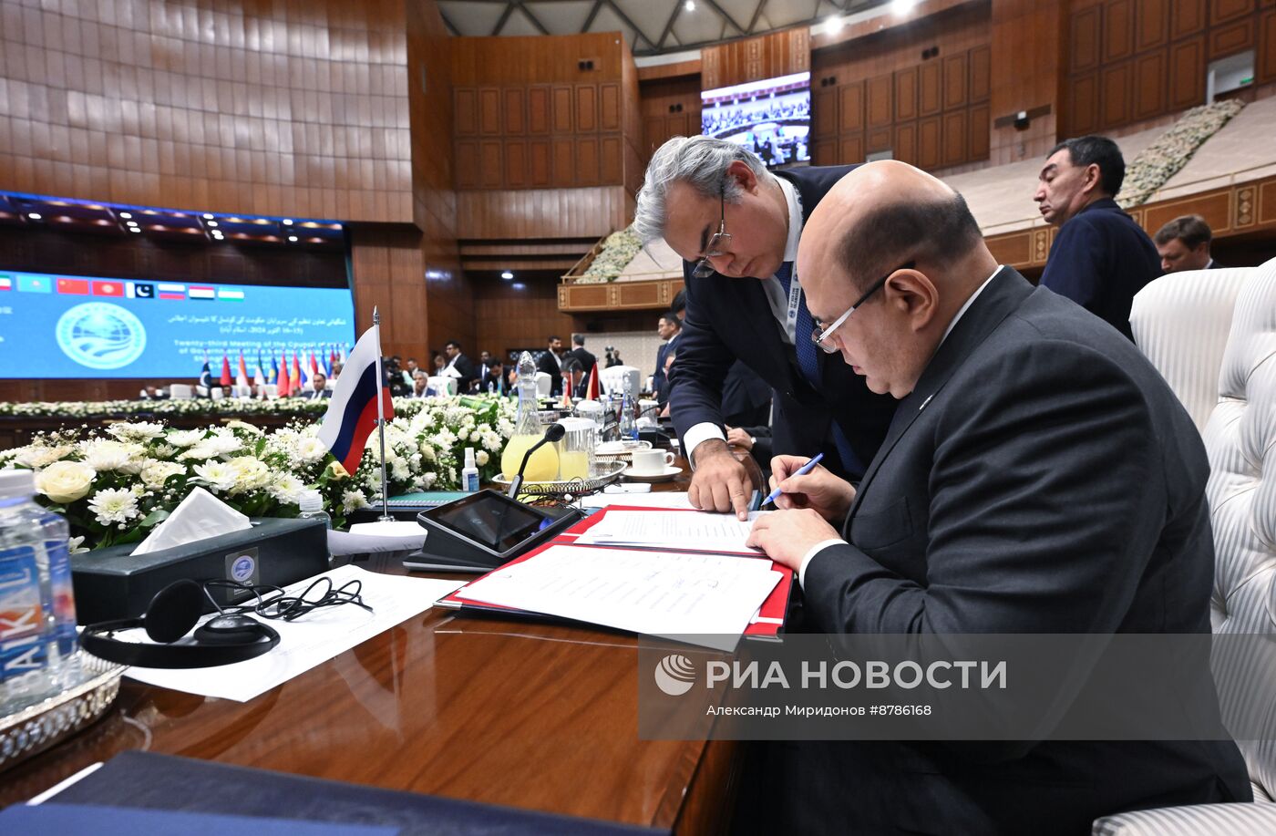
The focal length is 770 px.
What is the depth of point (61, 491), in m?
0.721
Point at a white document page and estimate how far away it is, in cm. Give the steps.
Position in the image: (306, 634)
Edge pixels: (125, 676), (462, 581)
Size in the image = √((462 − 125)² + (676 − 581)²) = 350 px
Real size ≈ 27.8 cm
Depth = focal length × real size / size in the image = 770 × 27.8 / 350 = 61.2 cm
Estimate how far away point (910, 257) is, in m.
0.649
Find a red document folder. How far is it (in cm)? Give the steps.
Position in the image: (756, 628)
Edge pixels: (442, 597), (791, 593)
Size in the image = √((791 − 442)² + (597 − 593)²) = 349 px
Real size ≈ 27.3 cm
Depth = focal length × real size / size in the image = 770 × 27.3 / 349 = 60.2 cm
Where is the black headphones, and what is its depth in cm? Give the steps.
Position in the image: (174, 627)
Edge pixels: (79, 637), (276, 632)
Size in the image = √((276 − 79)² + (637 − 632)²) = 197 px
Real size ≈ 14.2 cm
Depth = focal length × real size / size in the image = 770 × 14.2 / 197 = 55.5 cm
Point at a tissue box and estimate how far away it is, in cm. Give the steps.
Position in the image: (197, 561)
Edge pixels: (77, 589), (327, 540)
Size in the image = √((327 − 77)² + (589 − 540)²) = 255 px
Real size ≈ 21.9 cm
Depth = focal length × real size / size in the image = 770 × 21.9 / 255 = 66.1 cm
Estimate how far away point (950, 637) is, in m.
0.542
